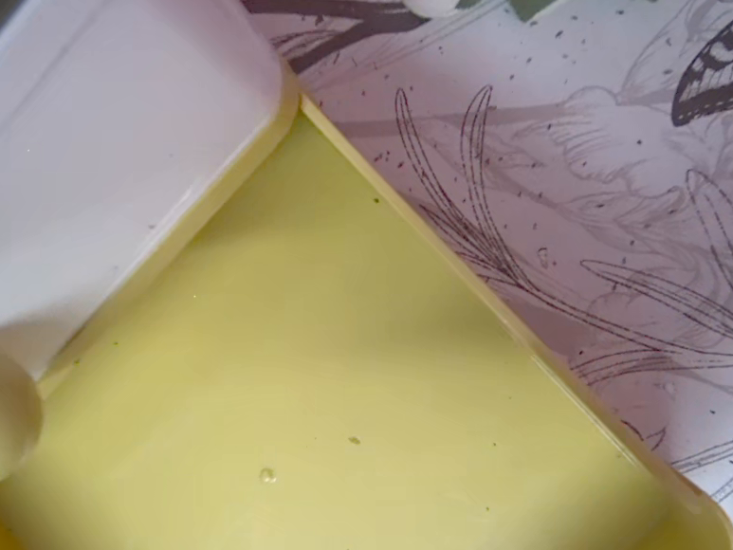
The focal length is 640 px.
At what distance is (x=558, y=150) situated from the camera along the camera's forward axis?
0.220 meters

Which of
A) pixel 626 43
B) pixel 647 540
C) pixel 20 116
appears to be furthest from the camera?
pixel 626 43

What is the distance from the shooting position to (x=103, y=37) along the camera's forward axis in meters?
0.104

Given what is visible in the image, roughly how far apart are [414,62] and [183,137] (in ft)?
0.391

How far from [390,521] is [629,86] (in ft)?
0.516

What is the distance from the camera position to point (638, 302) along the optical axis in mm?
208

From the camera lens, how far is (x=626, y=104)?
217mm

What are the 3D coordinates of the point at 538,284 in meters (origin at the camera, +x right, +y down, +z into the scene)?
(0.058, 0.004, 0.217)

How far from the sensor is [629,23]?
0.219 meters

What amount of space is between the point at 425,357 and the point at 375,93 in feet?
0.297

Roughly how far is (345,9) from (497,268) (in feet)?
0.345

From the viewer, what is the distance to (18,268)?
13.0cm

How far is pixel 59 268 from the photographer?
0.459 feet

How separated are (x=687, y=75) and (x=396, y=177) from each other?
98 mm

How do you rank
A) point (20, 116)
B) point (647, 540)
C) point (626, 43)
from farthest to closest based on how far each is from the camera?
point (626, 43), point (647, 540), point (20, 116)

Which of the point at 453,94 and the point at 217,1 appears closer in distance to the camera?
the point at 217,1

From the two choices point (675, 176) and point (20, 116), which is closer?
point (20, 116)

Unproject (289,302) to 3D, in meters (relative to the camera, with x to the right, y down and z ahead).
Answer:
(-0.028, 0.010, 0.230)

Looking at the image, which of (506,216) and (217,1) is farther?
(506,216)

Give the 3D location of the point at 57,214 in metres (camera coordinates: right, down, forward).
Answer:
(-0.061, -0.011, 0.127)

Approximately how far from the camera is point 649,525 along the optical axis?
198 mm

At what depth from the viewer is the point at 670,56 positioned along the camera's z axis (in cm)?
21.5

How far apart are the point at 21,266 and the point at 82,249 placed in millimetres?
14
